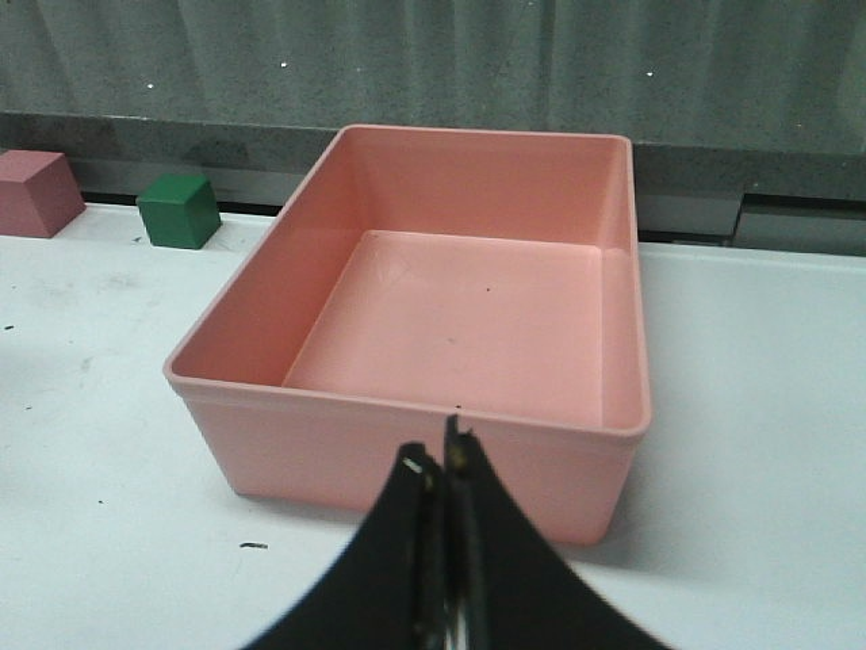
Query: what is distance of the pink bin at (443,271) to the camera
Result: The range from the camera to the pink bin at (443,271) is 57.0 centimetres.
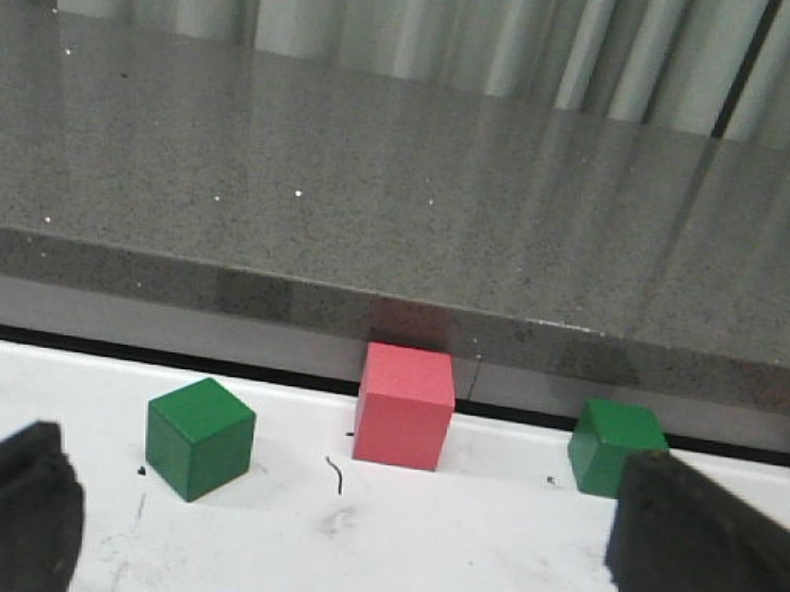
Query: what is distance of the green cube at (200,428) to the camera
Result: The range from the camera to the green cube at (200,428) is 44.8 centimetres.
